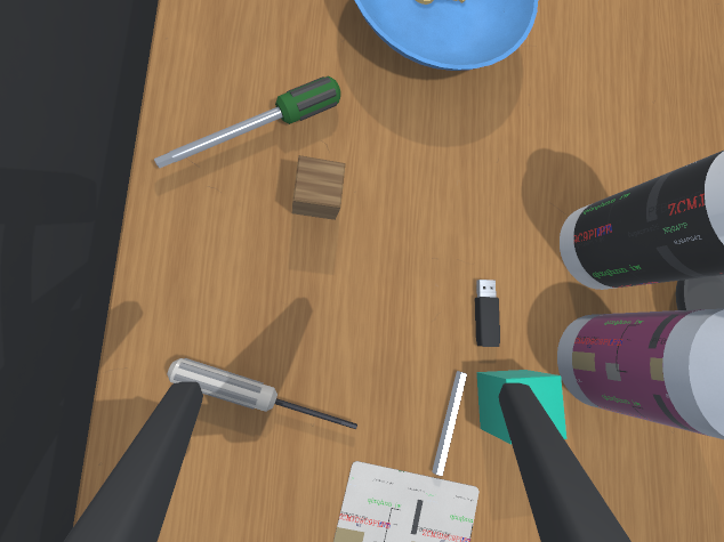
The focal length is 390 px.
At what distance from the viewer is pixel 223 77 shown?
0.26 metres

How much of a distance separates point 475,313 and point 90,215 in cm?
55.9

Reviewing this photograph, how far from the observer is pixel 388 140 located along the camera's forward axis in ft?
0.91

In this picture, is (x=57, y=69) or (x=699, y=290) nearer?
(x=699, y=290)

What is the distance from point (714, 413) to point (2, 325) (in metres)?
0.58

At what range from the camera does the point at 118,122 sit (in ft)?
2.03

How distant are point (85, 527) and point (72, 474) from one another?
0.67m

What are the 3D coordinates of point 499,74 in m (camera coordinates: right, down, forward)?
(0.106, -0.152, 0.304)

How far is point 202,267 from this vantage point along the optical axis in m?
0.24

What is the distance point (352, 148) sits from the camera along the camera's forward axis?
27.2 centimetres

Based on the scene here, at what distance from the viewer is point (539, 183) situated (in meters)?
0.30

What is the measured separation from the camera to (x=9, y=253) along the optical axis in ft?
1.33

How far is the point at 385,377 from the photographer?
254 mm

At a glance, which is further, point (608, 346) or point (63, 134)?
point (63, 134)

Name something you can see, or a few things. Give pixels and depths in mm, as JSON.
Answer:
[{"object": "bottle", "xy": [651, 366], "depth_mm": 207}, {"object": "card", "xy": [404, 509], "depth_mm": 243}, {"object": "block", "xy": [318, 187], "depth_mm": 234}, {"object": "cube", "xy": [539, 385], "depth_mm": 234}, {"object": "screwdriver", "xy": [238, 389], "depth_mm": 222}, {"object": "USB stick", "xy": [487, 314], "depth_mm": 264}]

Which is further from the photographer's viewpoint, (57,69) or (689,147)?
(57,69)

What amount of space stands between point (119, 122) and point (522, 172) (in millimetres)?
622

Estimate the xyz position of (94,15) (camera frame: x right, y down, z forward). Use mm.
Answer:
(-356, -340, 523)
